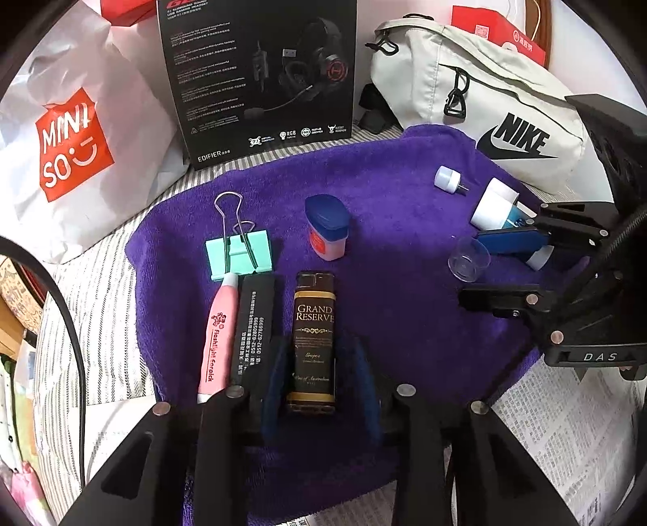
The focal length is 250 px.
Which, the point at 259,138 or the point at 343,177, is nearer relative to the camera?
the point at 343,177

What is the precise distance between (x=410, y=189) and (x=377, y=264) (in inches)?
3.90

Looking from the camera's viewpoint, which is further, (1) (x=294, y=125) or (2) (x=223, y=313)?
(1) (x=294, y=125)

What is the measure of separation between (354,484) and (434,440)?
0.061 m

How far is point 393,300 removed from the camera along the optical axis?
0.144m

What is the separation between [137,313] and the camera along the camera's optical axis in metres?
0.107

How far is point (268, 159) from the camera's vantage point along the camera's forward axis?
26.1 centimetres

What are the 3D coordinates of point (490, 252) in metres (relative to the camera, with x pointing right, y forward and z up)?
(0.130, 0.155, 0.021)

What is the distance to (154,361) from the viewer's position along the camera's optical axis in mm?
90

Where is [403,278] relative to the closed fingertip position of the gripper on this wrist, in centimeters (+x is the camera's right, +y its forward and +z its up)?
(5.4, 2.2, 3.6)

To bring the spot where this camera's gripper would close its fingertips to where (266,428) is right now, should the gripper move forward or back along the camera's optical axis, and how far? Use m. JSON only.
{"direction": "back", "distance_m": 0.061}

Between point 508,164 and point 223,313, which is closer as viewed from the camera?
point 223,313

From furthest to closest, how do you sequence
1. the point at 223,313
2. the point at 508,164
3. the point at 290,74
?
1. the point at 508,164
2. the point at 290,74
3. the point at 223,313

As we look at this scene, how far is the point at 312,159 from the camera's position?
188 millimetres

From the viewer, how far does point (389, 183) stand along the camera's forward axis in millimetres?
213

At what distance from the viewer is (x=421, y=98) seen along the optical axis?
0.218m

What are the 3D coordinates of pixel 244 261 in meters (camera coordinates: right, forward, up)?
(-0.047, 0.151, 0.012)

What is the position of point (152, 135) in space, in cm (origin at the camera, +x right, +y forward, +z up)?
(-16.8, 17.5, 14.6)

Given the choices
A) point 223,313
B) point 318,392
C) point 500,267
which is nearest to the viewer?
point 318,392

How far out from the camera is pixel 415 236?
6.83 inches

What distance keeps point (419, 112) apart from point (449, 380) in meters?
0.289

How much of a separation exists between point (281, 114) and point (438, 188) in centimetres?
19.1

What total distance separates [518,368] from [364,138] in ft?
1.037

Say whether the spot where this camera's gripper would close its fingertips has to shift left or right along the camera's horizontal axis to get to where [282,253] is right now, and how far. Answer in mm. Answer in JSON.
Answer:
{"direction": "left", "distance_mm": 25}

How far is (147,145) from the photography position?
17.6 centimetres

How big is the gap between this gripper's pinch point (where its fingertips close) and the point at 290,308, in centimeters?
2.8

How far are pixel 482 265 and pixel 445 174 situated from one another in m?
0.097
